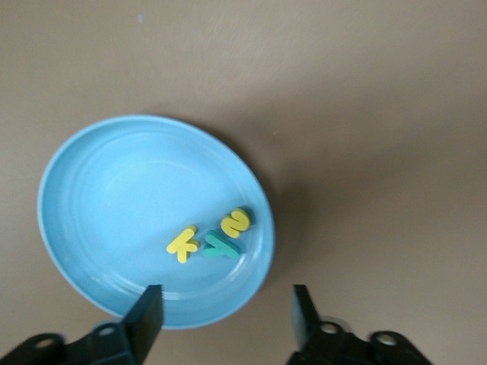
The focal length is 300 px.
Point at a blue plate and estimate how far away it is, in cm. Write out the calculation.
Location: (122, 189)
Edge pixels: (39, 190), (273, 251)
Size in pixels = √((273 − 39)² + (251 − 190)²) = 242 px
Real size ≈ 19.6 cm
Distance from the camera = focal length × real size ÷ size in pixels = 300 × 19.6 ÷ 242 = 24.3 cm
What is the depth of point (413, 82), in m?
0.212
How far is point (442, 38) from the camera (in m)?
0.202
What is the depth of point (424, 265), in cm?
25.9
